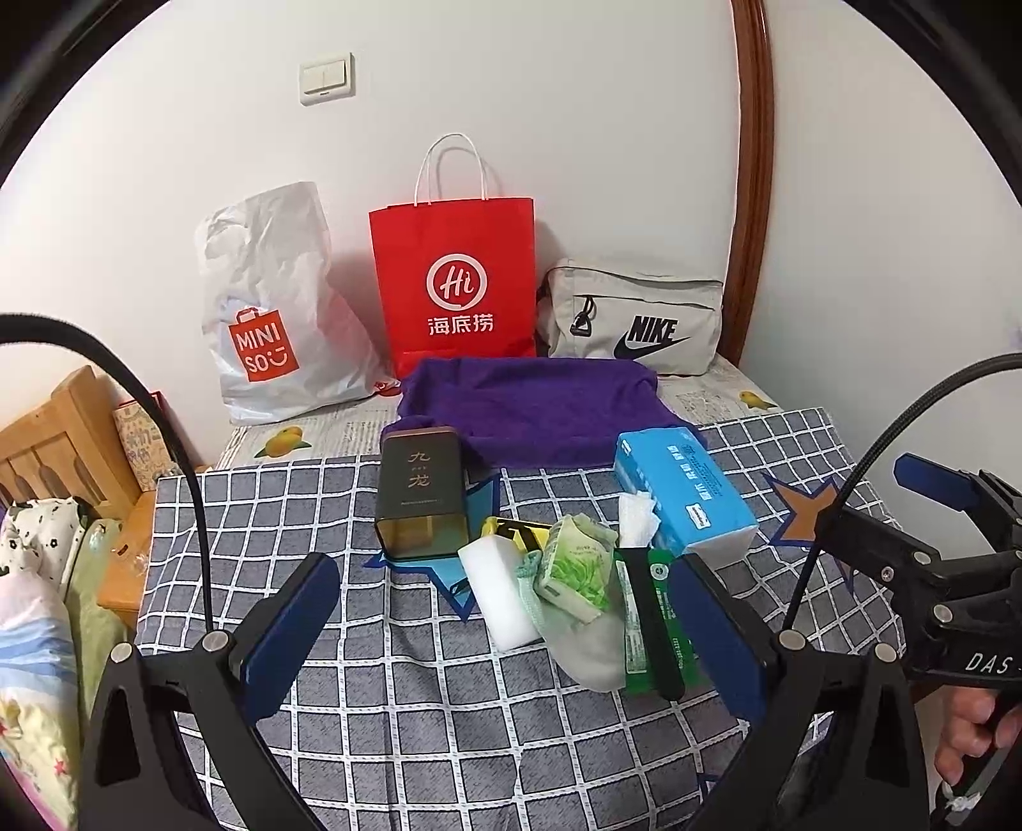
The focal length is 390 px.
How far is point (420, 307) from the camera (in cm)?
53.6
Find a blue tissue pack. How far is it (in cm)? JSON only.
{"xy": [681, 489], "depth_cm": 33.0}
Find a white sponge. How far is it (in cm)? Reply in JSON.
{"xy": [499, 592], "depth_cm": 24.8}
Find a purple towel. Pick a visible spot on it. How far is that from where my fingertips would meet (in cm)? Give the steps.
Where the fingertips would meet: at (503, 546), depth ≈ 13.1 cm
Purple towel: at (537, 406), depth ≈ 53.4 cm
Forward = object depth − fingertip depth = 53.4 − 13.1 = 40.3 cm
Right of the fingertips ≈ 4.6 cm
Down from the fingertips ≈ -8.6 cm
Total distance = √(forward² + right² + down²) = √(40.3² + 4.6² + (-8.6)²) = 41.5 cm
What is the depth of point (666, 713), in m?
0.223
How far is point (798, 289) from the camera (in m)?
0.570
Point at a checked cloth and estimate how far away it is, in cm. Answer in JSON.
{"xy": [269, 512], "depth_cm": 37.6}
